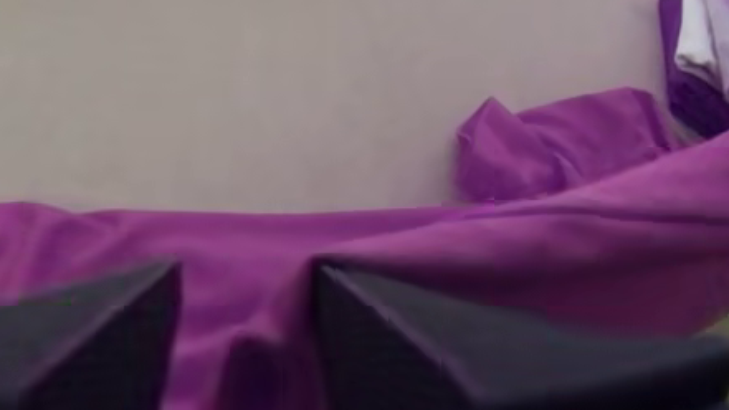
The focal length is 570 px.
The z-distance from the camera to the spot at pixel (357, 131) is 292 mm.
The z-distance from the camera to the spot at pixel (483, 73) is 343 mm.
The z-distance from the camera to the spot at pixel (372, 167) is 285 mm.
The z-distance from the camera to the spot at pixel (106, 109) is 250 mm.
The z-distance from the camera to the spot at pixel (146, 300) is 79 mm.
